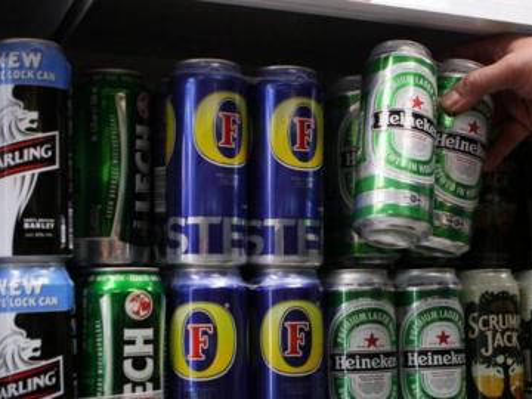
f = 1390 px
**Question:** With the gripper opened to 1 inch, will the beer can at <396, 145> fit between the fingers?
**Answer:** No.

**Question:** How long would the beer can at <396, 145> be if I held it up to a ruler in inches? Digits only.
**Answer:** 6.6

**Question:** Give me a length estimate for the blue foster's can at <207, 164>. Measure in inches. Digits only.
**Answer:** 6.5

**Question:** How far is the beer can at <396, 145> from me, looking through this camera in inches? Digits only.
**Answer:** 44.2

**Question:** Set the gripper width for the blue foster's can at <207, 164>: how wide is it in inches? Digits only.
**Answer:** 2.5

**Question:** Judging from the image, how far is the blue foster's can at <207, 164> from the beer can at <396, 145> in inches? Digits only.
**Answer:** 6.0

